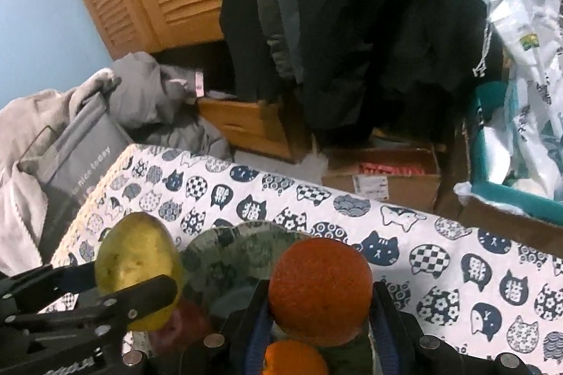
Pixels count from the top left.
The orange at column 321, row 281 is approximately 0.039m in width.
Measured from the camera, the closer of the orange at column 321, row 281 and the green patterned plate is the orange.
